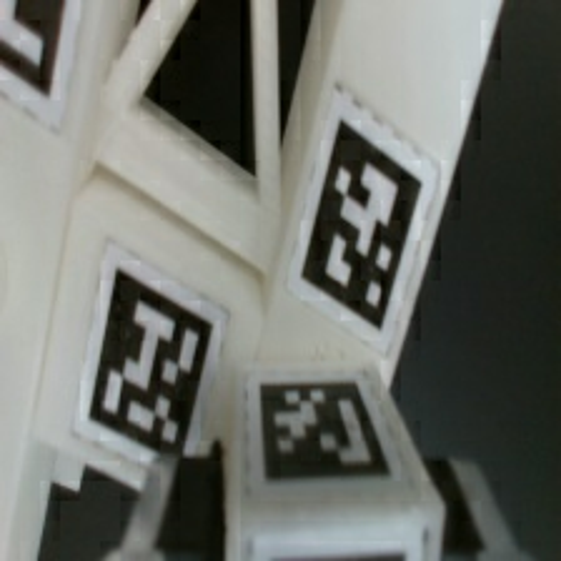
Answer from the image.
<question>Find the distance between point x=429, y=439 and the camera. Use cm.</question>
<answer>15.2</answer>
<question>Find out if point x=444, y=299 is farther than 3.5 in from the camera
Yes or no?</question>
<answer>yes</answer>
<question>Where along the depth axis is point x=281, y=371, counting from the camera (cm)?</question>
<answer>7.6</answer>
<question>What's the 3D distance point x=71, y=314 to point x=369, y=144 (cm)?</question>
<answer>6.0</answer>
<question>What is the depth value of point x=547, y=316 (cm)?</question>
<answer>14.7</answer>
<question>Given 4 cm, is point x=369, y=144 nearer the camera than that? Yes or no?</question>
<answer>no</answer>
